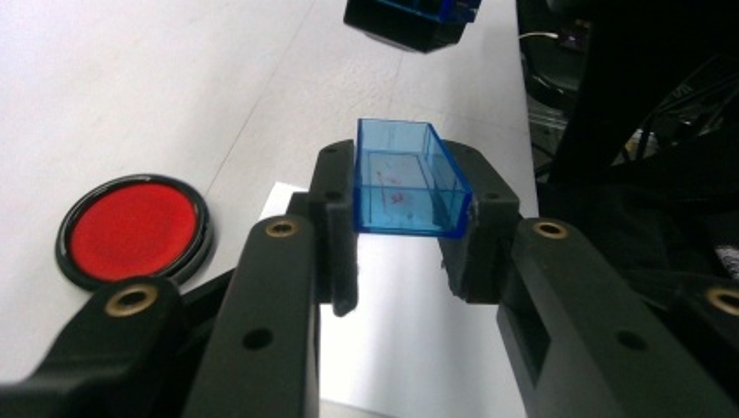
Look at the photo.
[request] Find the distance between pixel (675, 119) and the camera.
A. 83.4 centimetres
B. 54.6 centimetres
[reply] A
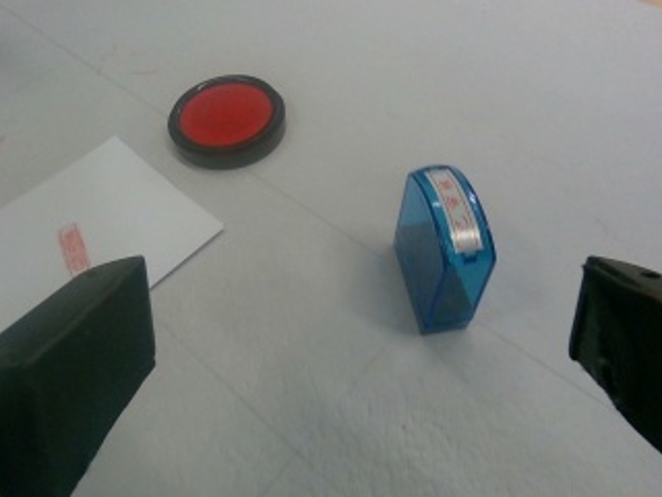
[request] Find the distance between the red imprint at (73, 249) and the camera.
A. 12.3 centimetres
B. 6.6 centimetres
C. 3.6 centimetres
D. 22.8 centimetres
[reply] D
